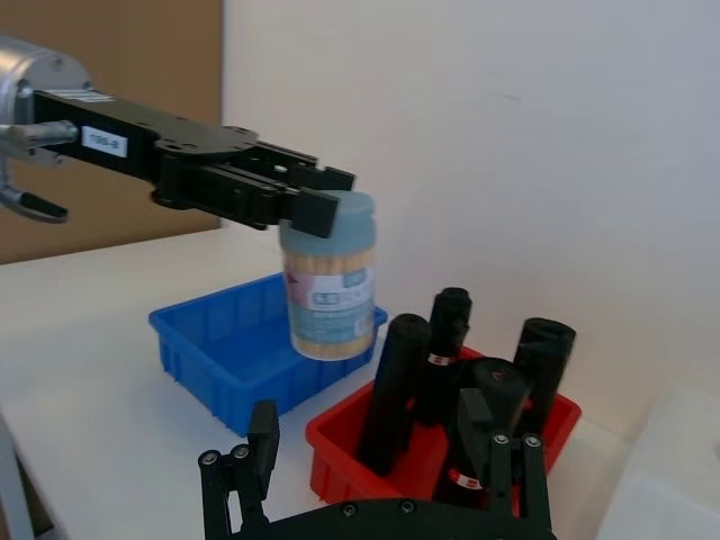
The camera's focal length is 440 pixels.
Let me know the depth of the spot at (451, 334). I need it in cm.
44.1

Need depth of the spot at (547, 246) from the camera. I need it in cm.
53.3

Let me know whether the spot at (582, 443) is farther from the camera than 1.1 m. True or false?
False

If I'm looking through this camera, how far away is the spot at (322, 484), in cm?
37.8

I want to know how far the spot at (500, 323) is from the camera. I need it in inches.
23.6

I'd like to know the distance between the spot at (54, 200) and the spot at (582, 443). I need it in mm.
848

